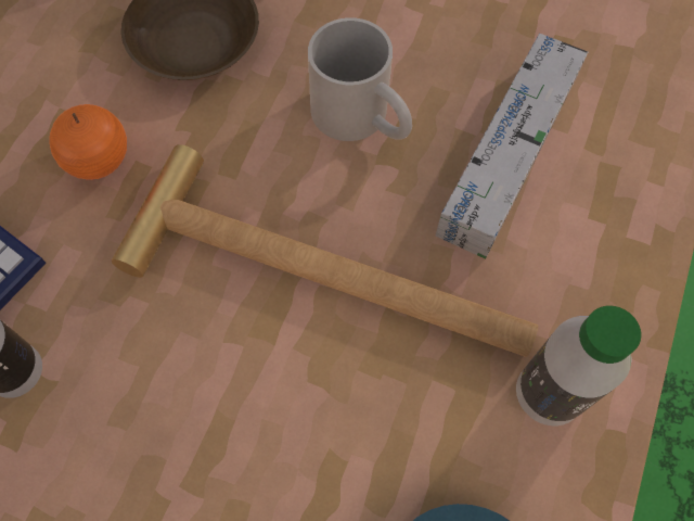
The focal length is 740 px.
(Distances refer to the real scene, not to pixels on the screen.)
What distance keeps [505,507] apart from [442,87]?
1.150 ft

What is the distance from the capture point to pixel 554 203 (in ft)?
1.99

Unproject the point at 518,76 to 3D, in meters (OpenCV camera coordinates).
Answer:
(0.139, -0.149, 0.611)

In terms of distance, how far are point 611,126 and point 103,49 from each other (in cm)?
45.3

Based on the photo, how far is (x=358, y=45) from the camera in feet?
2.01

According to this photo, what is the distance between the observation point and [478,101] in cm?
64.8

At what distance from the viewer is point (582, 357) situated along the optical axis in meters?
0.43

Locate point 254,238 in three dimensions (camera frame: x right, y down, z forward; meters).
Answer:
(-0.071, -0.017, 0.562)

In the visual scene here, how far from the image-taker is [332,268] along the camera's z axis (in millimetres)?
553

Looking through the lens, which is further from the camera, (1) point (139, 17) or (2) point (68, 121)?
(1) point (139, 17)

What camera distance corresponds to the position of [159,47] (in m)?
0.67

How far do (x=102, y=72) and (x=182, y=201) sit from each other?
0.556ft

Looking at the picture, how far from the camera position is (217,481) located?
512mm

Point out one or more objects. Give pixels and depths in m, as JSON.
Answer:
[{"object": "hammer", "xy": [301, 261], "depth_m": 0.556}, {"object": "bowl", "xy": [189, 35], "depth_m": 0.671}, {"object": "mug", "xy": [354, 101], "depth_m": 0.580}]

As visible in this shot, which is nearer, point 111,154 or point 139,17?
point 111,154

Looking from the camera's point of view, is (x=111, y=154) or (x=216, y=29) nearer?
(x=111, y=154)

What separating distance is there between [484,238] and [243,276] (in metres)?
0.19

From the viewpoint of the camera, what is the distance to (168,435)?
1.720 feet
